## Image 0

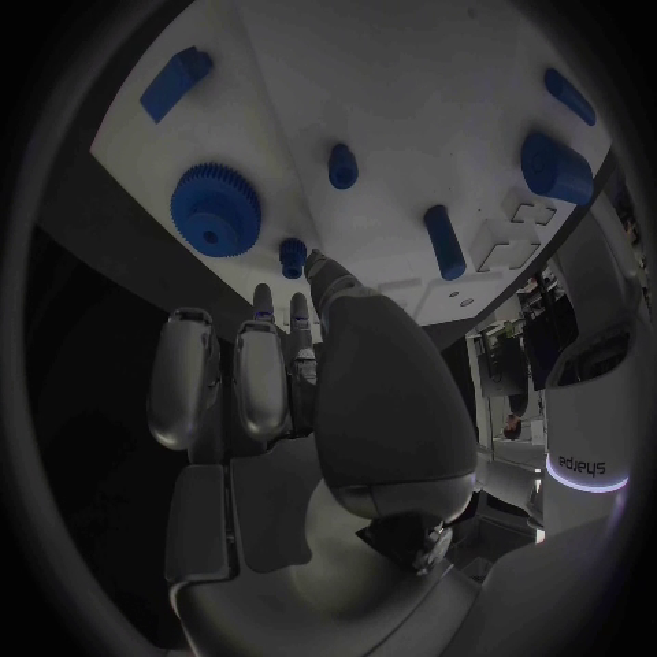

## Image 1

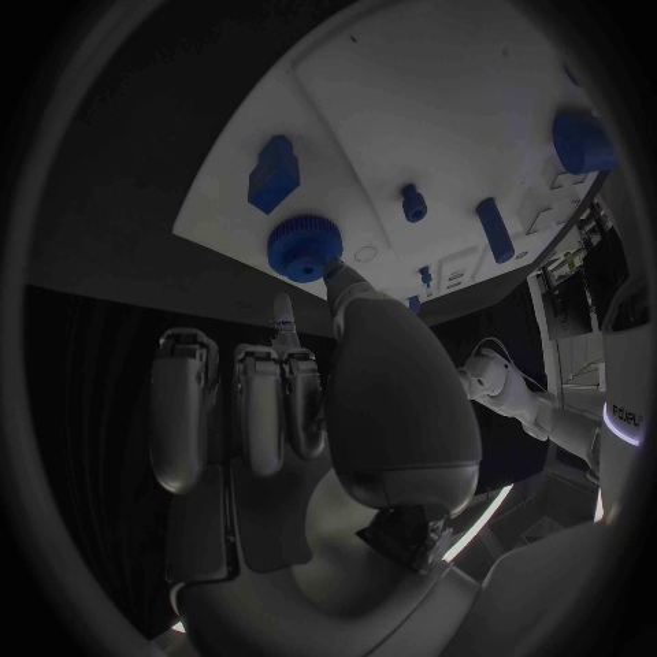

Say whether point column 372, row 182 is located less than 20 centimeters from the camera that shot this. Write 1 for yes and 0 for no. 1
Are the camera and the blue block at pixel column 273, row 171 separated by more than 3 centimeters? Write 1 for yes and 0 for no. 1
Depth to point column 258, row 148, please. Point column 258, row 148 sits about 6.9 centimeters away.
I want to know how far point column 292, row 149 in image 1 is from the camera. The depth is 7.3 centimeters.
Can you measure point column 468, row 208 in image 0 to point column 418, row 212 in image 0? Estimated: 4.1 centimeters.
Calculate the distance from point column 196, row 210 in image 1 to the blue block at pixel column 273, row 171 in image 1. My estimate is 6.5 centimeters.
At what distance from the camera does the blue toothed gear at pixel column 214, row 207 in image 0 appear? Roughly 8.5 centimeters from the viewpoint.
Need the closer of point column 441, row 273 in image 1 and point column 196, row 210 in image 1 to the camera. Should be point column 196, row 210 in image 1.
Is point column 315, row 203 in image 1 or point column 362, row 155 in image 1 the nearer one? Closer: point column 362, row 155 in image 1
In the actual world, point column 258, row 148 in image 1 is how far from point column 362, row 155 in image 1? It comes to 4.9 centimeters.
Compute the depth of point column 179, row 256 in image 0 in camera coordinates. I'd say 13.8 centimeters.
